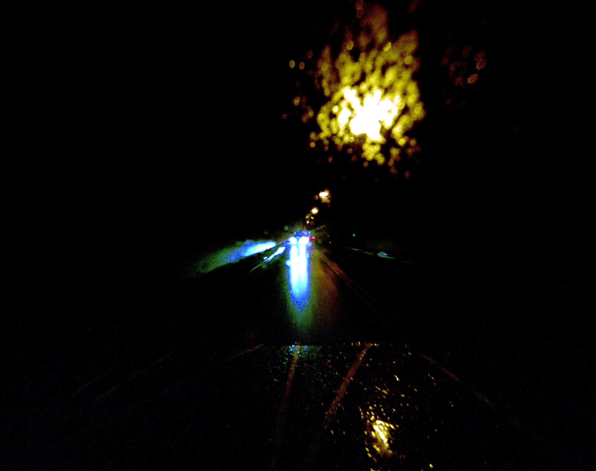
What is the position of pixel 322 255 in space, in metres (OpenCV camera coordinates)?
(1.86, 1.39, 16.81)

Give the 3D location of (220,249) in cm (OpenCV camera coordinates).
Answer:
(-356, 52, 948)

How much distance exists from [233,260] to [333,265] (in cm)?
526

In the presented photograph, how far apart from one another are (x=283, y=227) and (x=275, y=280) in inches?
1375

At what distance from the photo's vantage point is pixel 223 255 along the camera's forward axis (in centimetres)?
979

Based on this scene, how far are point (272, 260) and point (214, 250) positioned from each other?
567cm

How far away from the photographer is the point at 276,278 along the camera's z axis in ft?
27.2

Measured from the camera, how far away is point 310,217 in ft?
127

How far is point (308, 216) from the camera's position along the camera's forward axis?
120 ft

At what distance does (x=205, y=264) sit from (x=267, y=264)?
4.86 meters

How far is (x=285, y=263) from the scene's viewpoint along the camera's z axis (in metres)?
12.7

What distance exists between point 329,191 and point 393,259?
23.9 ft

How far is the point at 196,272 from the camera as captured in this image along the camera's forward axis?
276 inches

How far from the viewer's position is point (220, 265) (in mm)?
9129

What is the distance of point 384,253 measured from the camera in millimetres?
15413

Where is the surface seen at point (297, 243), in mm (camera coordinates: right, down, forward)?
(-215, 968, 34542)

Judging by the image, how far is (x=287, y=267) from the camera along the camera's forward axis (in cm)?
1111
